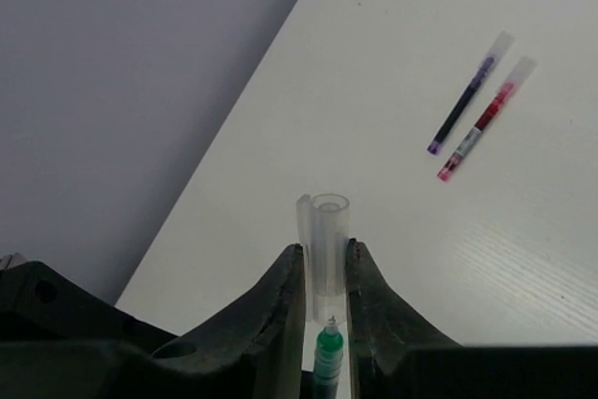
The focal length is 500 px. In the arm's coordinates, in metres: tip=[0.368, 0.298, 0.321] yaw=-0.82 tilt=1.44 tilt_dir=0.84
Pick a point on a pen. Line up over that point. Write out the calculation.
Pen: pixel (526, 65)
Where the gripper would land: (328, 253)
Gap right in the image ≈ 0.033 m
Gap up in the image ≈ 0.281 m
Image right, in the arm's axes = (cos(yaw), sin(yaw)) = (cos(-0.82), sin(-0.82)) = (0.682, -0.731)
Image up, in the arm's axes = (-sin(yaw), cos(yaw)) = (0.731, 0.682)
Move = gap right · image right + gap up · image up = 0.033 · (0.682, -0.731) + 0.281 · (0.731, 0.682) = (0.228, 0.168) m
Goal = tip + move = (0.368, 0.298) + (0.228, 0.168) = (0.596, 0.466) m
Distance to move = √(0.228² + 0.168²) = 0.283 m
Lined up already (within 0.02 m)? 0.283 ≥ 0.02, so no
